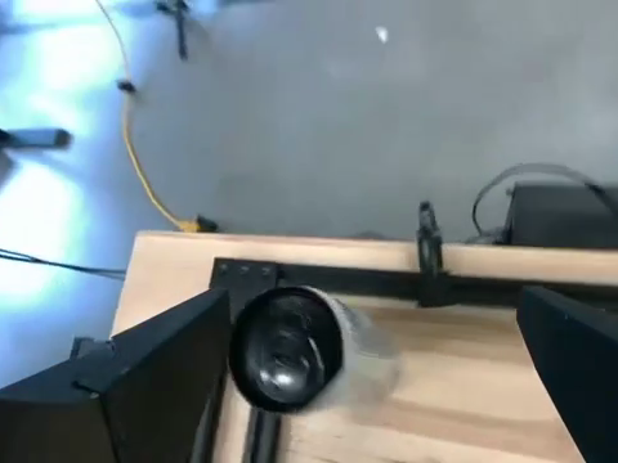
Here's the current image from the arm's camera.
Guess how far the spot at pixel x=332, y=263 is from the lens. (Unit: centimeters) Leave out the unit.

33.4

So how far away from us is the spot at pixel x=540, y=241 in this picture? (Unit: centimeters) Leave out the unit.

62.8

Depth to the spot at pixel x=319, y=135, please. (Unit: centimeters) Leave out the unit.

142.8

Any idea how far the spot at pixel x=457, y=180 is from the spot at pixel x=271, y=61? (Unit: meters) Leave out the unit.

0.869

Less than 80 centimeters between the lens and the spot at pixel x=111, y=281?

nope

